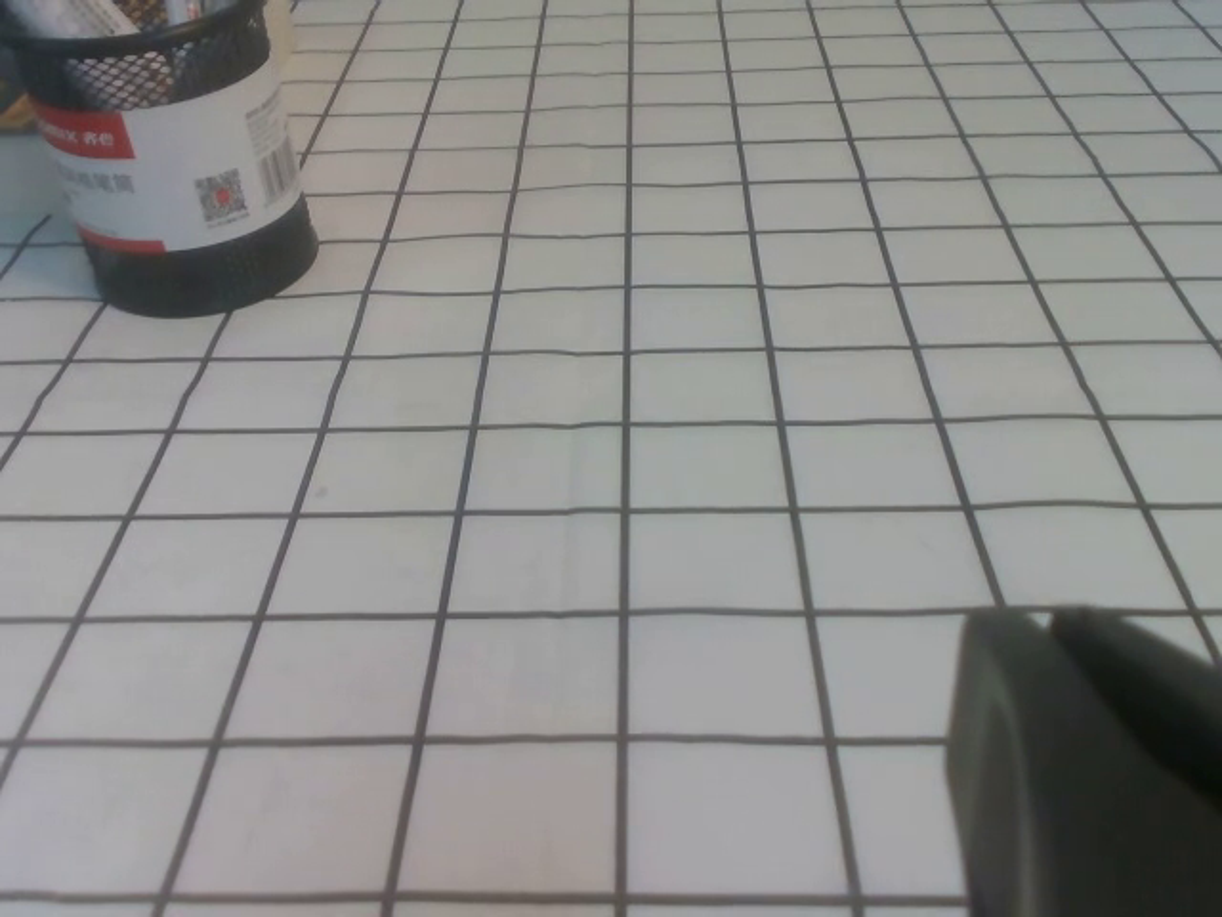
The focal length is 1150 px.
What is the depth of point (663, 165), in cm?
48.8
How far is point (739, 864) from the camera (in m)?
0.243
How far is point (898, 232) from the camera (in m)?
0.438
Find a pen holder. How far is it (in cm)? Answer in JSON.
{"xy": [182, 182], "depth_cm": 39.3}
